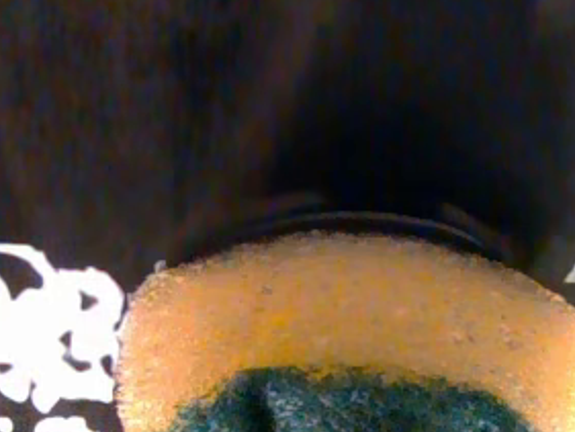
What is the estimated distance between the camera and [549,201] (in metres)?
0.083

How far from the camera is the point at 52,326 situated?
105 millimetres

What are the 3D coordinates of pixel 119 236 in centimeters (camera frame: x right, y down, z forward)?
(-2.3, 0.3, 9.6)

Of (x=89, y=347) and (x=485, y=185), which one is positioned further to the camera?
(x=89, y=347)

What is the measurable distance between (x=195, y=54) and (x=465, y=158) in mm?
35

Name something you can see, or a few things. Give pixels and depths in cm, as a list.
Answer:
- sponge [361,390]: 6.9 cm

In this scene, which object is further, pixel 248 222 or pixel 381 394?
pixel 248 222

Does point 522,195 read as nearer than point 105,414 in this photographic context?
Yes

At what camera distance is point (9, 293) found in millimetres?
104

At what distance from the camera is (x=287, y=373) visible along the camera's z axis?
7.2 centimetres

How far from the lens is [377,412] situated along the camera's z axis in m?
0.069

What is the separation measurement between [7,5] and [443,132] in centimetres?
5.4

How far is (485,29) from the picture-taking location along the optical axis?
0.076 m

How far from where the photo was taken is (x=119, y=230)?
96mm

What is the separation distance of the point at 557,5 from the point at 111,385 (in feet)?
0.274

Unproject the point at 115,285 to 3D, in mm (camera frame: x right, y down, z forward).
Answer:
(-24, 10, 99)

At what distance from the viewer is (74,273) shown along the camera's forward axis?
0.329 ft

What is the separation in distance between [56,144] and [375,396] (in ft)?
0.176
